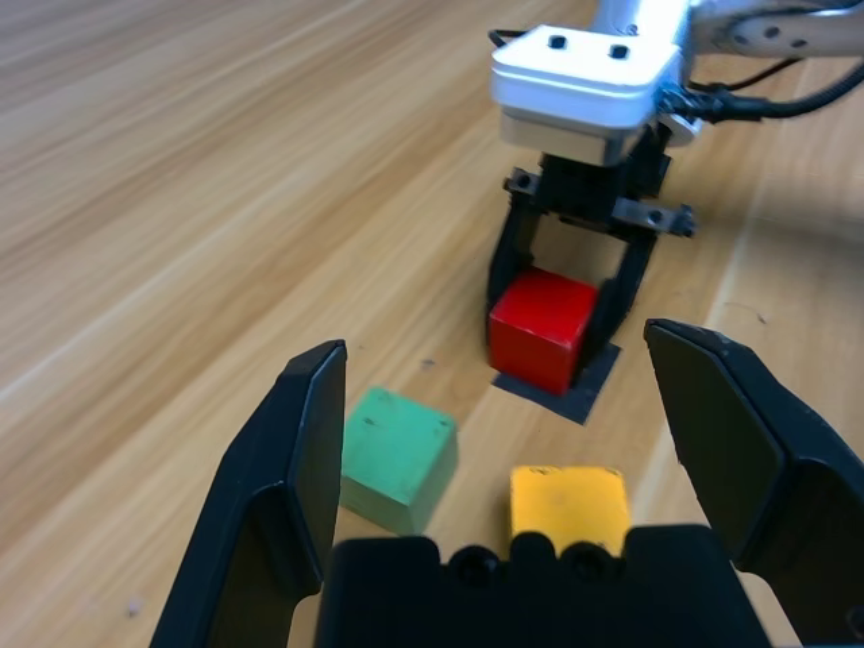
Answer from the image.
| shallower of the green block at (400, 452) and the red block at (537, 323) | green block |
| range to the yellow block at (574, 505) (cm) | 18.8 |
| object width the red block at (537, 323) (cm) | 4.3 |
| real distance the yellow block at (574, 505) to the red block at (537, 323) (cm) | 8.8 |
